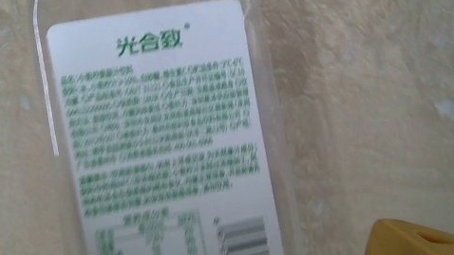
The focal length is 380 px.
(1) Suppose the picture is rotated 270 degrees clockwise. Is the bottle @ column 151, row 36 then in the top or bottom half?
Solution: bottom
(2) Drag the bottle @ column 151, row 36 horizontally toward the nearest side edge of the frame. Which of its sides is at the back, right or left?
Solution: right
